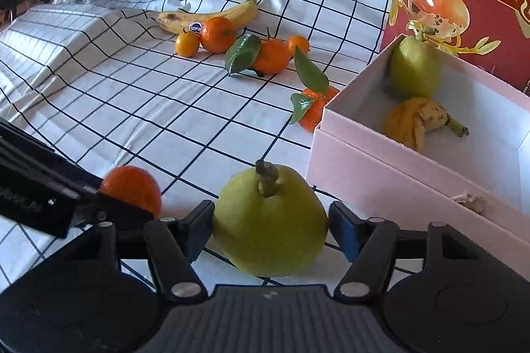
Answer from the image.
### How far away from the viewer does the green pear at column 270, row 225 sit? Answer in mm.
113

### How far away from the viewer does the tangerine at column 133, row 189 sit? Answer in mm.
151

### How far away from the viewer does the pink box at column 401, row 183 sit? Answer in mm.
155

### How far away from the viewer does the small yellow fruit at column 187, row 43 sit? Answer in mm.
332

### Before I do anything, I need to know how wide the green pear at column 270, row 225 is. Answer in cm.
4.9

